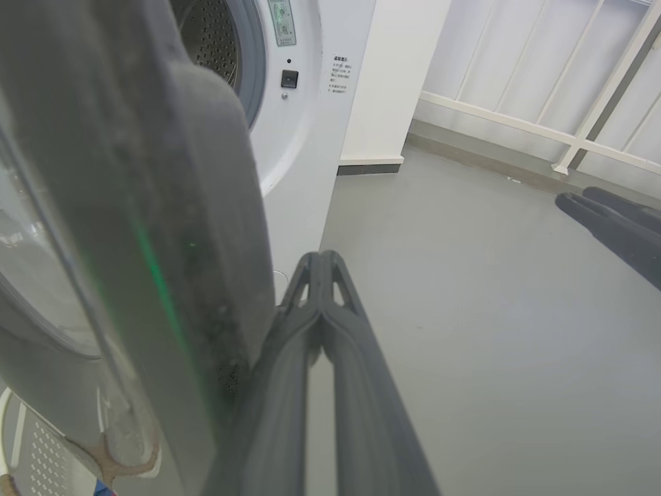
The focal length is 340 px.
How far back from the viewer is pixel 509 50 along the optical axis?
5.190 feet

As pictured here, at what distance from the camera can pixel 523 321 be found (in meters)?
0.865

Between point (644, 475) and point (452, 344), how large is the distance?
1.357ft

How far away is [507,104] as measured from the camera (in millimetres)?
1725

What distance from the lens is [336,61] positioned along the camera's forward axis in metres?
0.434

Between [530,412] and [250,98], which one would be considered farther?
[530,412]

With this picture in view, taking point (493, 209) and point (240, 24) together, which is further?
point (493, 209)

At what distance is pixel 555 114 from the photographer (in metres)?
1.655

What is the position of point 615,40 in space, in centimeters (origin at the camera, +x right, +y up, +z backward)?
(127.2, 92.6, -138.8)

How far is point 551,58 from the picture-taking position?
1534 mm

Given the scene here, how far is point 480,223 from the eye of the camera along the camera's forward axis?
1.221m

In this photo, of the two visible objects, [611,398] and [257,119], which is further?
[611,398]

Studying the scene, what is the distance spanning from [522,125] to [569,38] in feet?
1.395

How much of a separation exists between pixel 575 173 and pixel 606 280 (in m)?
0.944

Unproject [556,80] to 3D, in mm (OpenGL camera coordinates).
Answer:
(1106, 818, -1573)

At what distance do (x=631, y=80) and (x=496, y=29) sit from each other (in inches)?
25.65

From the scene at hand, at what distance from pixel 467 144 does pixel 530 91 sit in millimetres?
389

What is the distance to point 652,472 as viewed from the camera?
1.969 feet

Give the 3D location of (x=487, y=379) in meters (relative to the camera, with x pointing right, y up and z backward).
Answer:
(0.331, -0.279, -0.710)

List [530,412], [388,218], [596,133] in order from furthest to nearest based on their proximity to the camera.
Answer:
1. [596,133]
2. [388,218]
3. [530,412]

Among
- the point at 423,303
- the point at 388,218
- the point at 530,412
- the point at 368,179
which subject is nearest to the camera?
the point at 530,412

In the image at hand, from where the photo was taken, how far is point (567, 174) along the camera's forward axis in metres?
1.745

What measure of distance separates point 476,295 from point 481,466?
0.445 m
